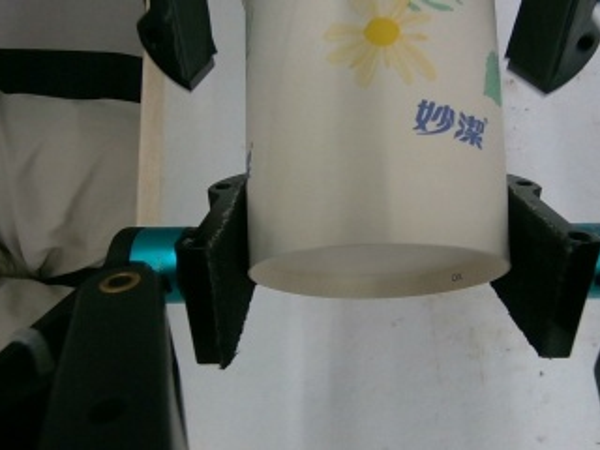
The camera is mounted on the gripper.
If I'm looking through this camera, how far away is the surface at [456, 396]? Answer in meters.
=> It's 0.203 meters away.
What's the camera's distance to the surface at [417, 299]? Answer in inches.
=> That's 8.4 inches.
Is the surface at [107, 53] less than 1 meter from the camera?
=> Yes
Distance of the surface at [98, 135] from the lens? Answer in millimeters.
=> I'd say 390 millimeters.
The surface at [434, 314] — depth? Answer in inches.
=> Around 8.4 inches.
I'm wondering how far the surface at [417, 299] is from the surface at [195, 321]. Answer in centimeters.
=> Around 15.8 centimeters, point to point.
